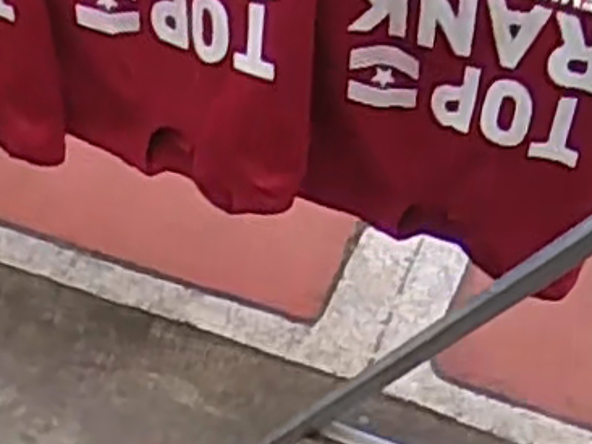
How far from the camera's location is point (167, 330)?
1395 millimetres

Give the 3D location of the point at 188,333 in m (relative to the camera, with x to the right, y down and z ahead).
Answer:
(-0.144, 0.149, 1.382)

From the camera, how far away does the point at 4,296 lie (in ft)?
4.752

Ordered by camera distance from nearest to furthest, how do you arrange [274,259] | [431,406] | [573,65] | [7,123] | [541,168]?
[573,65] → [541,168] → [7,123] → [431,406] → [274,259]

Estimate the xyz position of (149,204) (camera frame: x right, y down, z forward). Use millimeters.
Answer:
(-196, -23, 1394)

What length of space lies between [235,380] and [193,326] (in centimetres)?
10.1

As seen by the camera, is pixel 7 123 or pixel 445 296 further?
pixel 445 296

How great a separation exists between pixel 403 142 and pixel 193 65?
0.207m

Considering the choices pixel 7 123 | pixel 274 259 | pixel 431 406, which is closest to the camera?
pixel 7 123

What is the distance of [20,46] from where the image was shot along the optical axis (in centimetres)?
102.9

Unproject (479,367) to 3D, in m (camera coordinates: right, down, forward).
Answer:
(0.250, 0.198, 1.395)

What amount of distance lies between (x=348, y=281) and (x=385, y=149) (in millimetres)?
574

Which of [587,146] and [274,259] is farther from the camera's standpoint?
[274,259]

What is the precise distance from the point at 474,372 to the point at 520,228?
1.404ft

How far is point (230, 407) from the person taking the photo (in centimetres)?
133.1

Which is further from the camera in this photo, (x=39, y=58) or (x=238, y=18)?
(x=39, y=58)

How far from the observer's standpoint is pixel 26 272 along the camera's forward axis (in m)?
1.469

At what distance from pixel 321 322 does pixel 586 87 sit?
64.6cm

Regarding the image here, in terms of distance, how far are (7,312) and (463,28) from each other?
811mm

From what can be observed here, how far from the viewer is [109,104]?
1062 millimetres

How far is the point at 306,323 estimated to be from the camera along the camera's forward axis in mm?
1440

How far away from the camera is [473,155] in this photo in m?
0.948

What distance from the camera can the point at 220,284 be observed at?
4.886 ft
